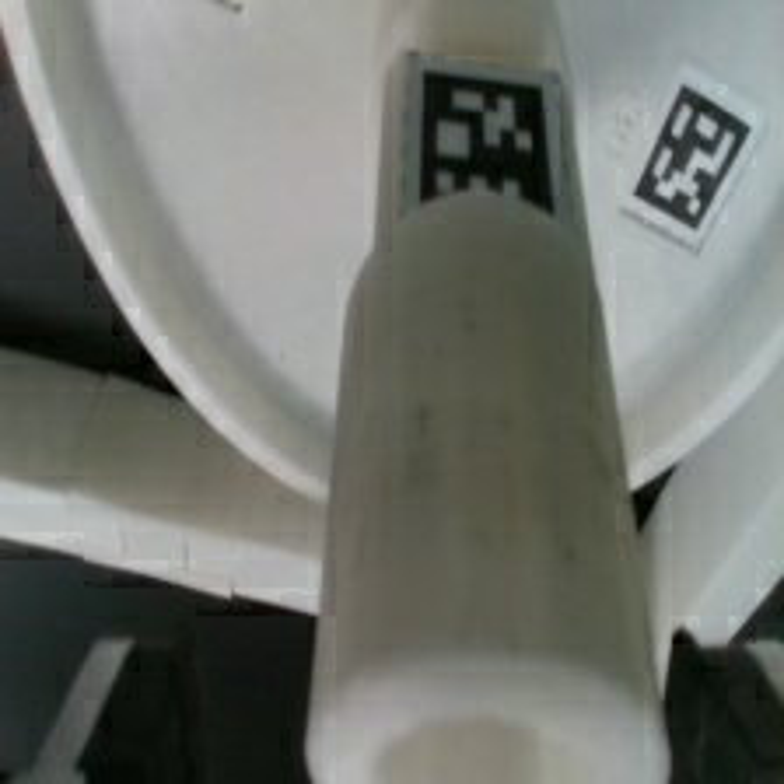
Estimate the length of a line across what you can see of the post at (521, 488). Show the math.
Real size ~ 3.6 cm
Edge pixels: (334, 488), (624, 488)
Apparent size = 624 - 334 = 290 px
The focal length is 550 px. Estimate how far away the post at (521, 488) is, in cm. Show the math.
Depth = focal length * real size / apparent size = 550 * 3.6 / 290 = 6.8 cm
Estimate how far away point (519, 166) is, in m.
0.087
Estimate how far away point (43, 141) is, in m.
0.135
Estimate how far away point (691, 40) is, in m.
0.127
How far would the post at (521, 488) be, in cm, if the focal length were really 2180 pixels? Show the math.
Depth = focal length * real size / apparent size = 2180 * 3.6 / 290 = 27.1 cm
